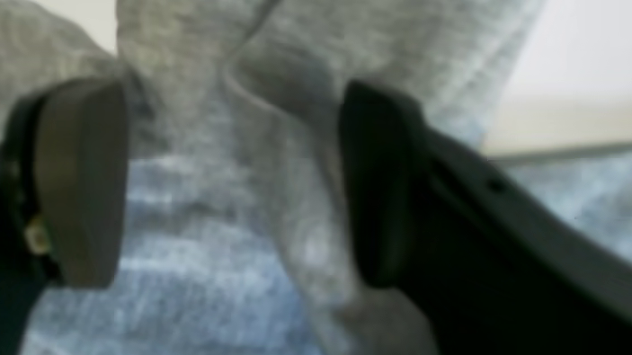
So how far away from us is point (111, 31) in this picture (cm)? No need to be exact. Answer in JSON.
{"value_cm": 14}
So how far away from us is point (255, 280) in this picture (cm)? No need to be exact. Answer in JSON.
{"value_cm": 12}
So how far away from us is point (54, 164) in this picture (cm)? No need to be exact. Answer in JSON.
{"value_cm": 7}
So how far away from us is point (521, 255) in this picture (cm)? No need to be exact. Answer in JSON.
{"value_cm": 7}
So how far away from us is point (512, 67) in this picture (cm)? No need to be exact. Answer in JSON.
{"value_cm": 13}
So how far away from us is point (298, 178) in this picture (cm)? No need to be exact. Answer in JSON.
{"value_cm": 11}
